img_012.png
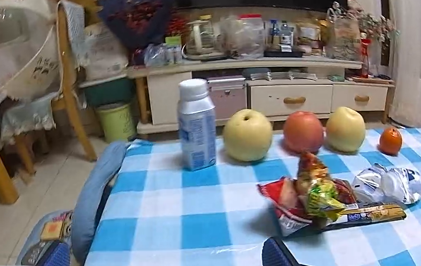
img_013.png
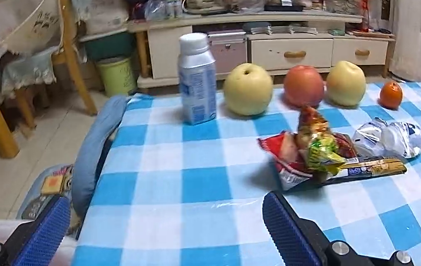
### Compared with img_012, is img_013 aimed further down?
yes

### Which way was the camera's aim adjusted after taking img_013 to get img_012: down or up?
up

